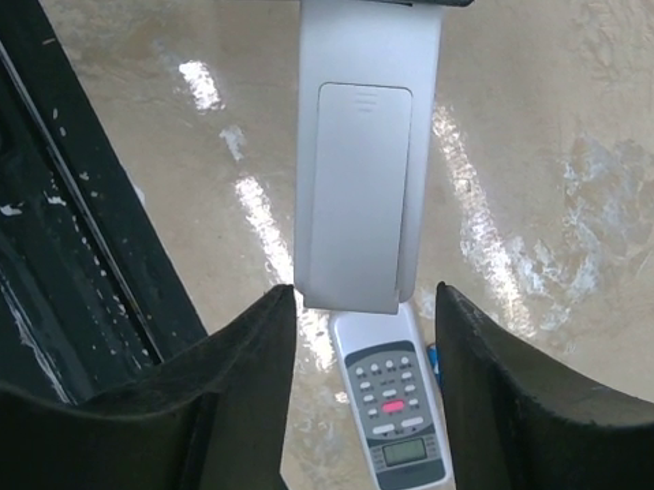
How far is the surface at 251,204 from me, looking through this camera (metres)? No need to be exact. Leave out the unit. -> 0.34
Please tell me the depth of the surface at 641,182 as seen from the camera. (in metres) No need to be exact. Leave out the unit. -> 0.32
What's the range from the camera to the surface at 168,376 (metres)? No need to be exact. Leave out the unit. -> 0.09
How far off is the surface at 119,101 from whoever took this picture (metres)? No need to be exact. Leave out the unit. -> 0.33
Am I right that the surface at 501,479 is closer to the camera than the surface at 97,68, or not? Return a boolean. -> true
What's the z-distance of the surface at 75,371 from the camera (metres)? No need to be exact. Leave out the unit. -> 0.36
